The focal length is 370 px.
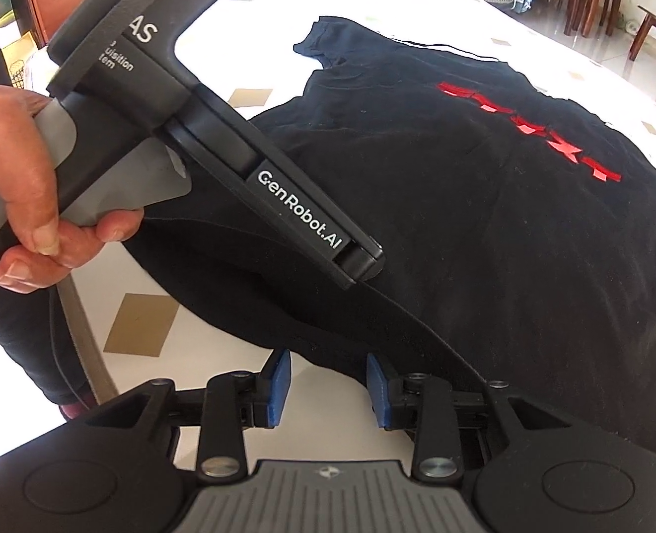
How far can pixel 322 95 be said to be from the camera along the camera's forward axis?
1.185 feet

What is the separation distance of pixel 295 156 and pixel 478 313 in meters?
0.192

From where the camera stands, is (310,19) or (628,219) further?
(310,19)

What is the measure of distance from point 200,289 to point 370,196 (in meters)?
0.141

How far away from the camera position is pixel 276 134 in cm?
32.0

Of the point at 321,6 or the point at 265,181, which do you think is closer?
the point at 265,181

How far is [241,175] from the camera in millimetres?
129

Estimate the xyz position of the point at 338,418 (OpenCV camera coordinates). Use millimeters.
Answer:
(6, 82, 188)

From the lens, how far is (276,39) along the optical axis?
1.487 feet

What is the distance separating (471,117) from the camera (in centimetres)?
34.0

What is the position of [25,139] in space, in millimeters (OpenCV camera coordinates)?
(-105, -45, 91)

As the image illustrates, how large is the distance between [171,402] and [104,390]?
6.14 inches

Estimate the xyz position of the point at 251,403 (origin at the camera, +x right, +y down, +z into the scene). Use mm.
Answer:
(-21, 37, 95)

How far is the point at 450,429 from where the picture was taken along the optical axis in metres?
0.069

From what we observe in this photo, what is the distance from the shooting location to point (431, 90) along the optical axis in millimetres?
373

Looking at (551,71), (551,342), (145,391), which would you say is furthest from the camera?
(551,71)

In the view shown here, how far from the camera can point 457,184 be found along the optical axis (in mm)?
281

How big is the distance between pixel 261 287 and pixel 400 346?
87 mm

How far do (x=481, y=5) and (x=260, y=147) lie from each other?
3.199ft

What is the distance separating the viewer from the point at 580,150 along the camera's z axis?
0.326 m

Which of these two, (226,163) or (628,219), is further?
(628,219)

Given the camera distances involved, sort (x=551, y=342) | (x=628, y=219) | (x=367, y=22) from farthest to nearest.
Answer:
(x=367, y=22), (x=628, y=219), (x=551, y=342)

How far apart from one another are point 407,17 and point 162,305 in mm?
763
